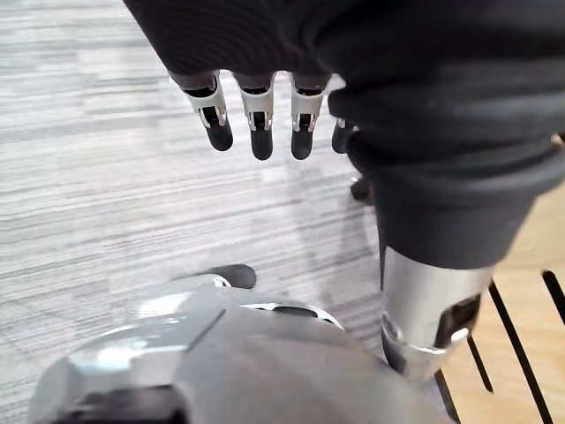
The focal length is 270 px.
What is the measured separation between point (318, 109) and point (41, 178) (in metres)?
0.689

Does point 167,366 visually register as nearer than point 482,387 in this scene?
Yes

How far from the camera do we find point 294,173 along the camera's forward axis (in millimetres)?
713

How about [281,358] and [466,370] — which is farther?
[466,370]

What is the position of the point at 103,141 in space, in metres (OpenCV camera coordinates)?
(-0.439, -0.184, 0.622)

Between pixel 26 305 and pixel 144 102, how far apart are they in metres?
0.509

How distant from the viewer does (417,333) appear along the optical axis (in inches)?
2.84

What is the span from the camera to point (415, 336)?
73mm

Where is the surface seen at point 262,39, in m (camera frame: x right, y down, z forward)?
(-0.008, -0.052, 0.077)

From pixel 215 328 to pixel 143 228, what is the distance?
0.546 metres

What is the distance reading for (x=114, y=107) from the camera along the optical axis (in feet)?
2.137

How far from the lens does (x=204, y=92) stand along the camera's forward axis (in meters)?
0.128

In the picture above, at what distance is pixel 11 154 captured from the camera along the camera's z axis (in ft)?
1.869

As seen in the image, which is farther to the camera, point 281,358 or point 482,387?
point 482,387

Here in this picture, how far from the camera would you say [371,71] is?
0.181 ft

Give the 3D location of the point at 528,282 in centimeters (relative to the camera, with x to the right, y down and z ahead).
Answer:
(29.7, 7.7, 33.4)

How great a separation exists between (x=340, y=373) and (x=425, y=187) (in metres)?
0.078

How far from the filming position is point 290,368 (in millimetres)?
107

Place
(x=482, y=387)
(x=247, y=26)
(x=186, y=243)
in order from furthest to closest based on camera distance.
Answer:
1. (x=186, y=243)
2. (x=482, y=387)
3. (x=247, y=26)

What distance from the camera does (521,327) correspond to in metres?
0.352

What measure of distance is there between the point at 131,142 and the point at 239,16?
688 mm

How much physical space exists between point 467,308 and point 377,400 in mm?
42

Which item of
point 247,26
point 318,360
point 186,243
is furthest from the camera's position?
point 186,243
